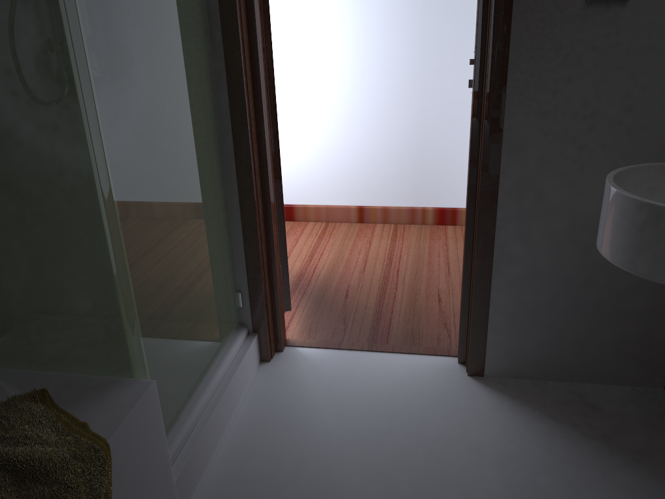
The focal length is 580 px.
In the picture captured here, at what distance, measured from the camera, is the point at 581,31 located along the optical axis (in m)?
1.62

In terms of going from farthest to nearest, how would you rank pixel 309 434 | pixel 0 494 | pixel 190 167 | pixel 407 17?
pixel 407 17
pixel 309 434
pixel 190 167
pixel 0 494

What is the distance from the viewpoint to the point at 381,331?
7.91ft

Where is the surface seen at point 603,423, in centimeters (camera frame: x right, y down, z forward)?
(87, 56, 185)

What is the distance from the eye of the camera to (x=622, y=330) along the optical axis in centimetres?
194

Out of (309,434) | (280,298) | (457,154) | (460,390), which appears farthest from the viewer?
(457,154)

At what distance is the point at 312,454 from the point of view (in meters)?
1.77

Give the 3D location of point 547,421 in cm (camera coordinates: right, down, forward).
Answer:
(70, 56, 187)

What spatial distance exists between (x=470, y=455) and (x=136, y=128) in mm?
1321

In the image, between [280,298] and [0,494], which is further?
[280,298]

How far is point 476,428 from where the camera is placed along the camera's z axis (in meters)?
1.85

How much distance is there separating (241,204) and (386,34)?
5.57ft

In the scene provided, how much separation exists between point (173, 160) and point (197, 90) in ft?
0.88

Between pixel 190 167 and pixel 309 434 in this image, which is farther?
pixel 309 434

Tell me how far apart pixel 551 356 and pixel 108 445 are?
1.49 m

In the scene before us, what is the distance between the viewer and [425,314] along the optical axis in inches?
99.8

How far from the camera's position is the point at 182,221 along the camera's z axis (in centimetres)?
164

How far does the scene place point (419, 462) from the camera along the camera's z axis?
67.8 inches

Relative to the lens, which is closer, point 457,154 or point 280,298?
point 280,298

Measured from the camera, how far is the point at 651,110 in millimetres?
1663

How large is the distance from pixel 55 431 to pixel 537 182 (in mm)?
1477

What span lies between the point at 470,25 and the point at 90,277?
254 centimetres

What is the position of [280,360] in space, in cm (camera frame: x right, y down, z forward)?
(-20, 43, 225)
